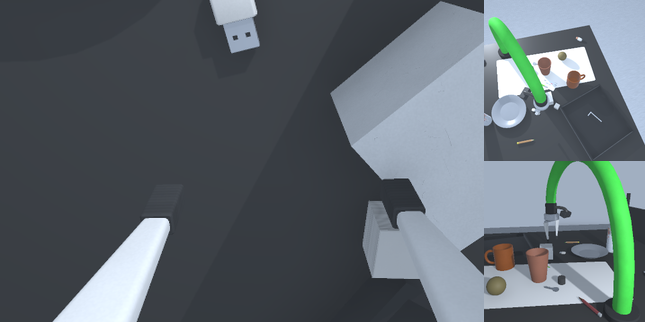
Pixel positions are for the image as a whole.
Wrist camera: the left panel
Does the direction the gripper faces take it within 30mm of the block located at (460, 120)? No.
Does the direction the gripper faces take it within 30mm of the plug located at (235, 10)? No.
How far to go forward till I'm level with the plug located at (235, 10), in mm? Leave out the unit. 56
